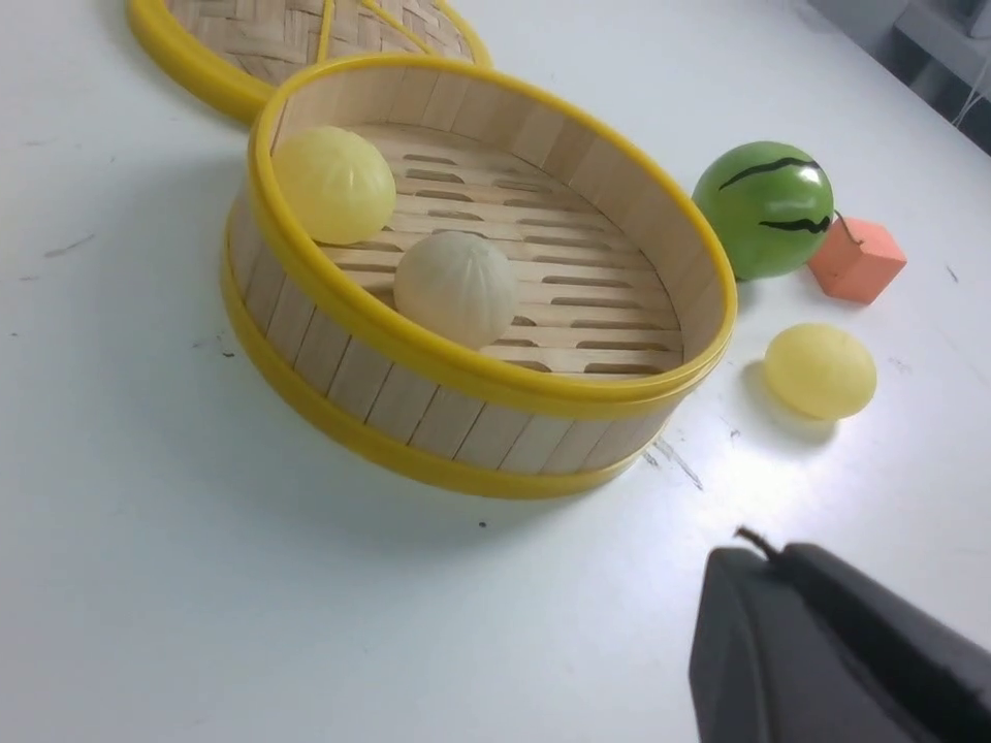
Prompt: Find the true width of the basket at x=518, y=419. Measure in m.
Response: About 0.194 metres

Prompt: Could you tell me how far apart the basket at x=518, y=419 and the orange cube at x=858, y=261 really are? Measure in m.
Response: About 0.327 metres

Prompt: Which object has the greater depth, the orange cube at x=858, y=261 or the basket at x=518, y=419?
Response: The orange cube

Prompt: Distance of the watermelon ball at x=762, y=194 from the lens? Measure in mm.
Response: About 509 millimetres

